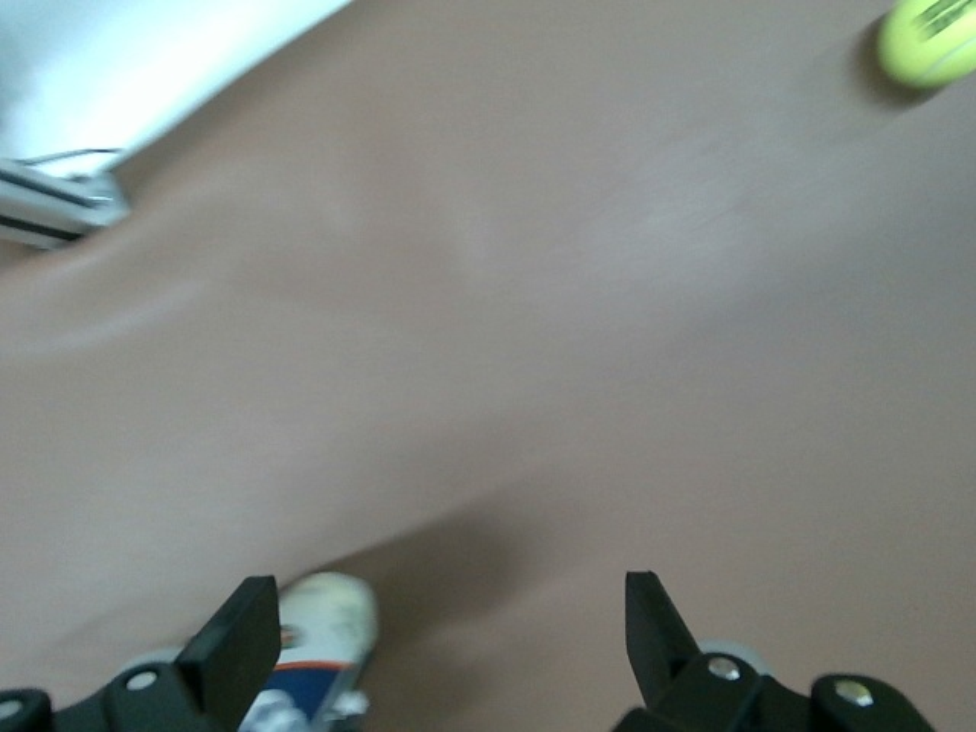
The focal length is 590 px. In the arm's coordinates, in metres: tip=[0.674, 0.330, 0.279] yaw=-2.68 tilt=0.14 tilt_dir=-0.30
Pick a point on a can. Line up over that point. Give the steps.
Can: at (314, 648)
Spot straight below the gripper: (511, 441)
Offset right in the image ≈ -0.110 m
Offset up in the image ≈ -0.106 m
Image right, in the arm's axes = (cos(yaw), sin(yaw)) = (cos(-2.68), sin(-2.68)) = (-0.895, -0.445)
Image up, in the arm's axes = (-sin(yaw), cos(yaw)) = (0.445, -0.895)
Move = offset right * image right + offset up * image up = -0.110 * (-0.895, -0.445) + (-0.106) * (0.445, -0.895) = (0.051, 0.144) m
Target = tip + move = (0.674, 0.330) + (0.051, 0.144) = (0.725, 0.474) m
Length of the move = sqrt(0.051^2 + 0.144^2) = 0.153 m
Lined up before the move (within 0.02 m)? 0.153 >= 0.02, so no
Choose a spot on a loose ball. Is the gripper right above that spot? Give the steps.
Loose ball: at (929, 38)
Spot straight below the gripper: (511, 441)
Offset right in the image ≈ 0.270 m
Offset up in the image ≈ 0.261 m
Image right, in the arm's axes = (cos(yaw), sin(yaw)) = (cos(-2.68), sin(-2.68)) = (-0.895, -0.445)
Image up, in the arm's axes = (-sin(yaw), cos(yaw)) = (0.445, -0.895)
Move = offset right * image right + offset up * image up = 0.270 * (-0.895, -0.445) + 0.261 * (0.445, -0.895) = (-0.126, -0.354) m
Target = tip + move = (0.674, 0.330) + (-0.126, -0.354) = (0.548, -0.024) m
Length of the move = sqrt((-0.126)^2 + (-0.354)^2) = 0.376 m
Lined up (within 0.02 m)? 0.376 >= 0.02, so no
